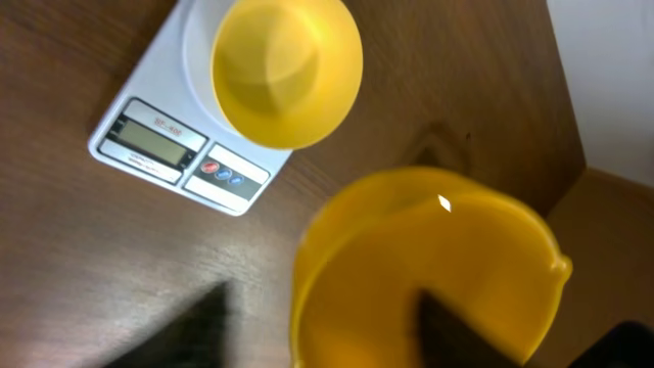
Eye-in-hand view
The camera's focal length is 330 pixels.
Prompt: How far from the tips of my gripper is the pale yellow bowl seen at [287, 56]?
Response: 23 cm.

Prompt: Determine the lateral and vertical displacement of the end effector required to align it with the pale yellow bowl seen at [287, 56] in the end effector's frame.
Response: Left: 3 cm, up: 5 cm.

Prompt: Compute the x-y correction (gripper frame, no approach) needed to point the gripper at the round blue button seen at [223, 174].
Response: Left: 10 cm, down: 6 cm.

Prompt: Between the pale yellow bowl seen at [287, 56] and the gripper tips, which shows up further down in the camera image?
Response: The gripper tips.

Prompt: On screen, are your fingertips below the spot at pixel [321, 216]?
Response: Yep.

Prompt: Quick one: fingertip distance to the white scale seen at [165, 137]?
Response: 24 cm.

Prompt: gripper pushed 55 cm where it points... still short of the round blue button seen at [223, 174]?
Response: Nope.

